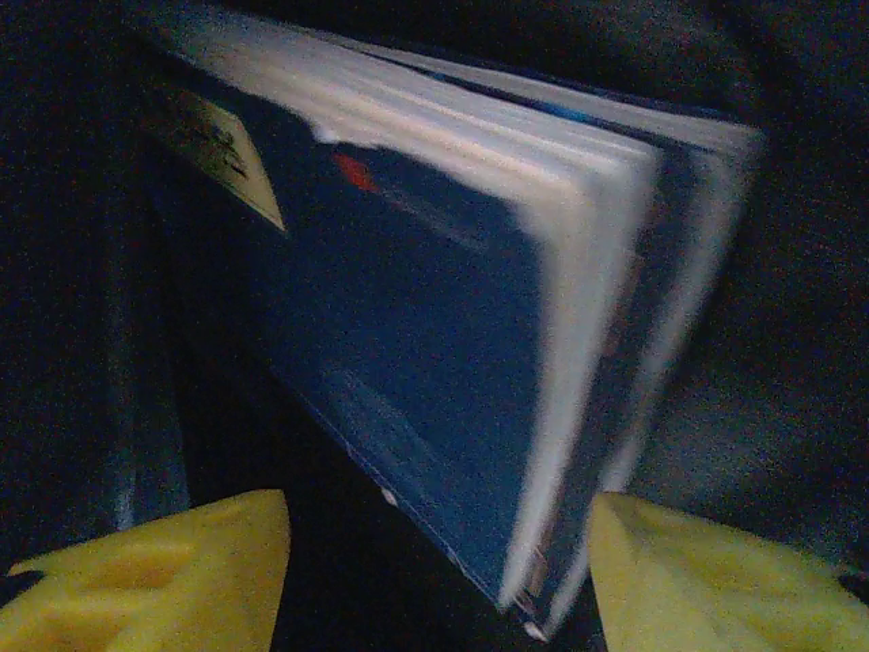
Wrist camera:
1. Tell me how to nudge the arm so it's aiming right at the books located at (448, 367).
right: 2 mm, then up: 15 mm
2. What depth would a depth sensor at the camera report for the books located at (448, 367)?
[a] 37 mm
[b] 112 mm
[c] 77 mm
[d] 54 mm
[b]
